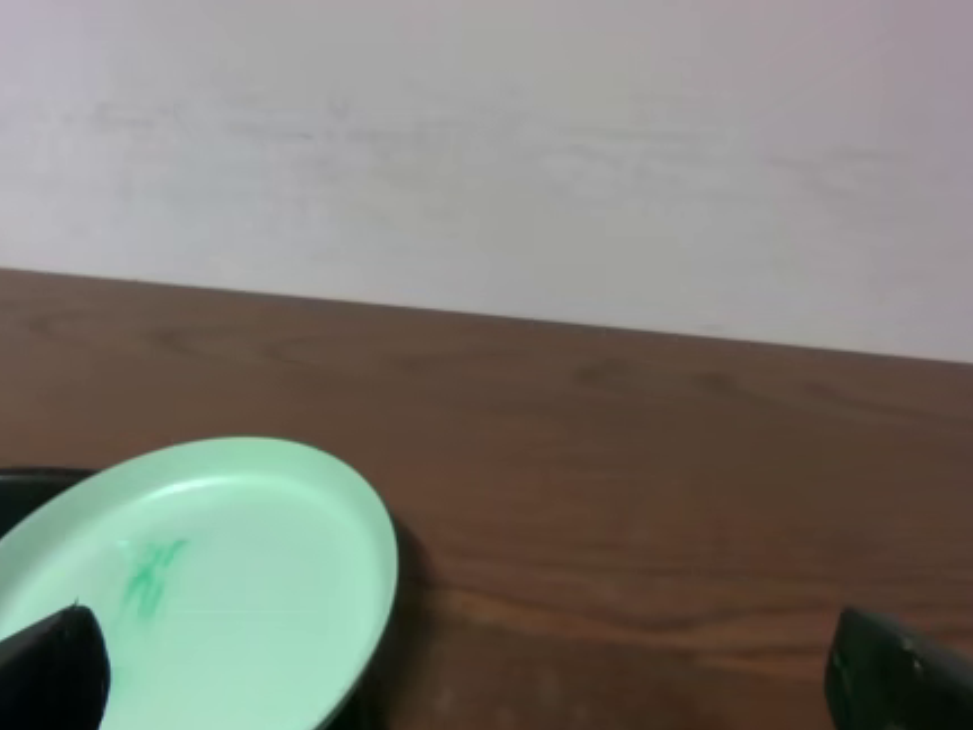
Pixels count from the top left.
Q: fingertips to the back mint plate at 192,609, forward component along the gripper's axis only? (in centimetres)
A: Only counting the approach direction, the back mint plate at 192,609 is forward of the fingertip plane by 16.2cm.
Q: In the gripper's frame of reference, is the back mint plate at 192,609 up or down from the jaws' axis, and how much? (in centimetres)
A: In the gripper's own frame, the vertical correction needed to align with the back mint plate at 192,609 is 12.9cm down.
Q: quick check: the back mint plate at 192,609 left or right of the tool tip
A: The back mint plate at 192,609 lies to the gripper's left.
